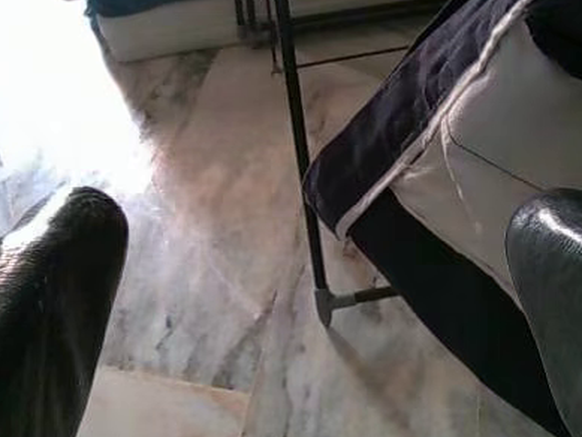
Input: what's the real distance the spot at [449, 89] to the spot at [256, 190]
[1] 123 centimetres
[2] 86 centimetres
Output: 2
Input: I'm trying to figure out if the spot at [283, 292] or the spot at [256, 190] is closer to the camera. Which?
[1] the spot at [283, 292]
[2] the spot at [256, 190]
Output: 1
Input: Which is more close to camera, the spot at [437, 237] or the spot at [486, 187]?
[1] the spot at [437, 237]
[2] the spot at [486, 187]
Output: 2
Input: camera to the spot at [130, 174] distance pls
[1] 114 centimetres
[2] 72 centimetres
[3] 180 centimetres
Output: 1
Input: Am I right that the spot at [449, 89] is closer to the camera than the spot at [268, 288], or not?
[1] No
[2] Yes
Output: 2
